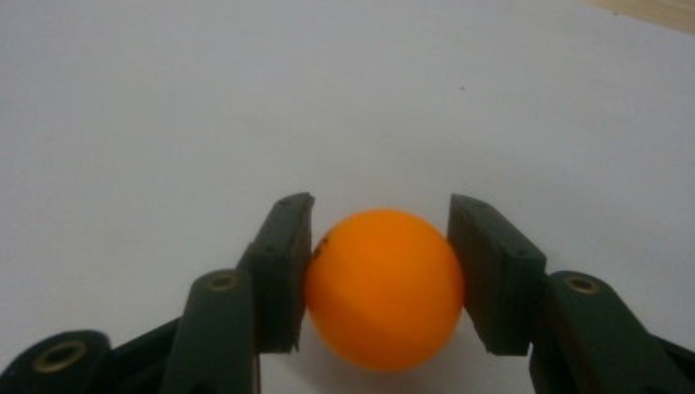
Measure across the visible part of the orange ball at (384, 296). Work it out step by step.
True span ≈ 3.6 cm
Endpoints: (384, 209), (384, 370)
Apparent span = 370 − 209 = 161 px
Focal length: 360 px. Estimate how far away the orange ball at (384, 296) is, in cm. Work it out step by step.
Distance from the camera = focal length × true span / apparent span = 360 × 3.6 / 161 = 8.0 cm
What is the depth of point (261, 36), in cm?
21.1
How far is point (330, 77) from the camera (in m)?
0.192
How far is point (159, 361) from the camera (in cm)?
6.2
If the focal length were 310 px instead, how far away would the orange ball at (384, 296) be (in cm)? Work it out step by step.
Distance from the camera = focal length × true span / apparent span = 310 × 3.6 / 161 = 6.9 cm
